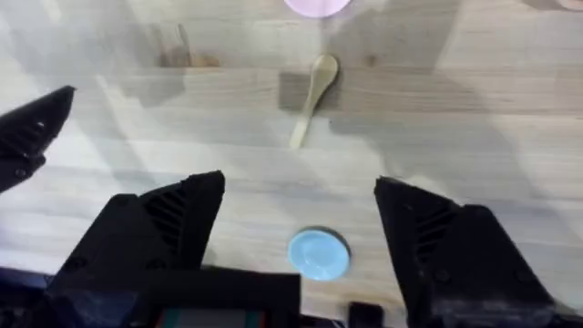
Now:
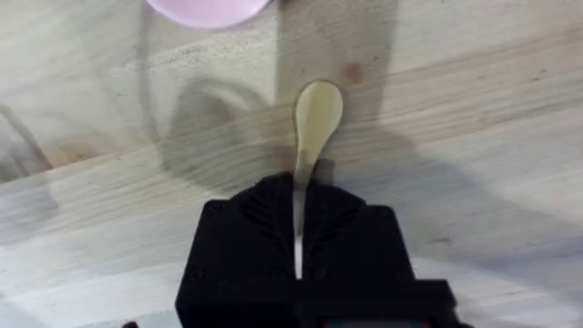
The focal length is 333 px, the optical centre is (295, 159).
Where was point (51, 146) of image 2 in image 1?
[196, 53]
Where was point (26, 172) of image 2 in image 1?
[176, 65]
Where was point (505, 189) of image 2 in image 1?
[439, 152]
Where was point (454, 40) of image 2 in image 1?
[428, 57]
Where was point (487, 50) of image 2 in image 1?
[445, 67]
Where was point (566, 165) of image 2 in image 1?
[476, 147]
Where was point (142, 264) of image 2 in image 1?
[217, 141]
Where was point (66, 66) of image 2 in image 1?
[223, 14]
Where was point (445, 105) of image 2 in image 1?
[416, 92]
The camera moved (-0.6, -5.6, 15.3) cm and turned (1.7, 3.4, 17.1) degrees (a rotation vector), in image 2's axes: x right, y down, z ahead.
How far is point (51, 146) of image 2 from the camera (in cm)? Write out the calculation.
In image 1: (196, 53)
Lens distortion: small
Corrected for the turn = (196, 53) rotated by (-1.7, -3.4, -17.1) degrees = (149, 99)
Shift in x = 149 − 51 = 98 px
Pixels from centre = 149 − 295 = -146 px
Depth = (focal length × move right − pixels from centre × move ahead) ÷ shift = (333 × (-0.6) − (-146) × 15.3) ÷ 98 = (-199.8 − (-2233.8)) ÷ 98 = 2034 ÷ 98 = 20.8 cm
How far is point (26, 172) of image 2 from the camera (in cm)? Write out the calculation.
In image 1: (176, 65)
Lens distortion: small
Corrected for the turn = (176, 65) rotated by (-1.7, -3.4, -17.1) degrees = (133, 116)
Shift in x = 133 − 26 = 107 px
Pixels from centre = 133 − 295 = -162 px
Depth = (focal length × move right − pixels from centre × move ahead) ÷ shift = (333 × (-0.6) − (-162) × 15.3) ÷ 107 = (-199.8 − (-2478.6)) ÷ 107 = 2278.8 ÷ 107 = 21.3 cm
